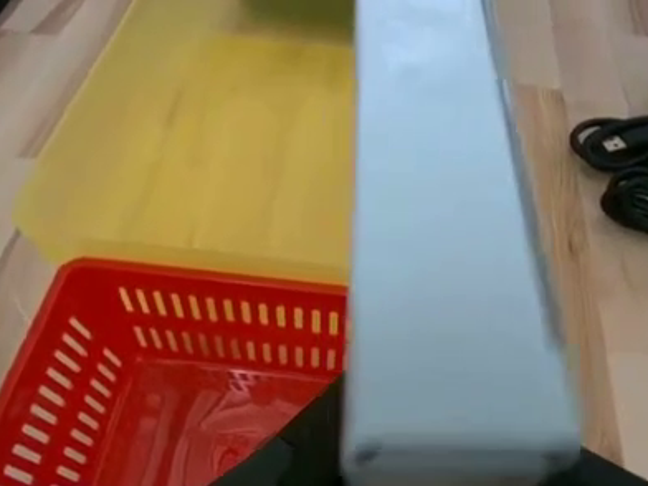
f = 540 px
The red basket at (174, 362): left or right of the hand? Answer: left
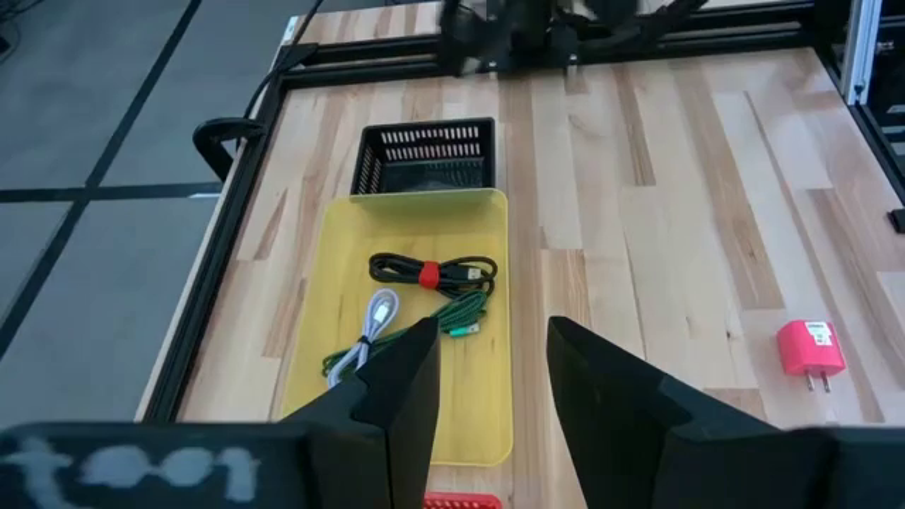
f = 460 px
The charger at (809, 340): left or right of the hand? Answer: right
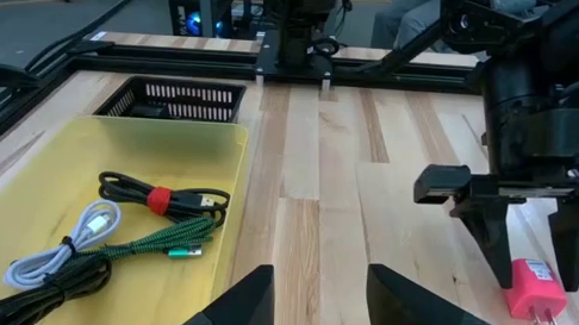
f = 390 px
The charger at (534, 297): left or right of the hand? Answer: right
